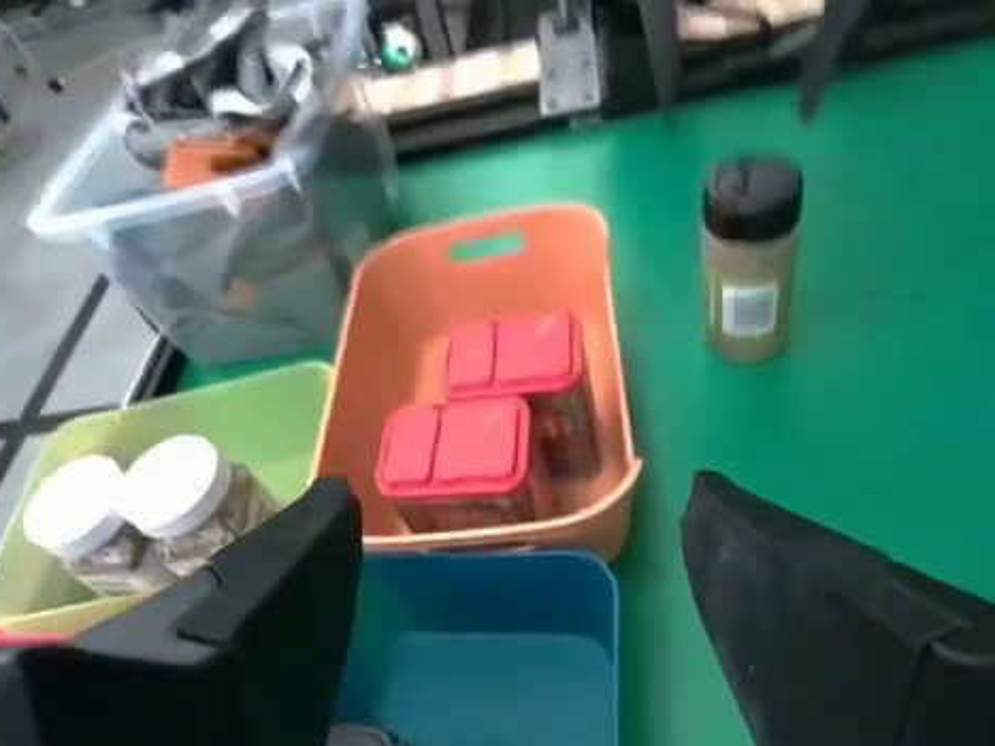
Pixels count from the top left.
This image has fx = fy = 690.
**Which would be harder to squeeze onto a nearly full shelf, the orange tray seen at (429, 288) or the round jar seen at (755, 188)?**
The orange tray.

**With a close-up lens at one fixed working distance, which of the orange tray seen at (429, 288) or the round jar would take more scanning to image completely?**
The orange tray.

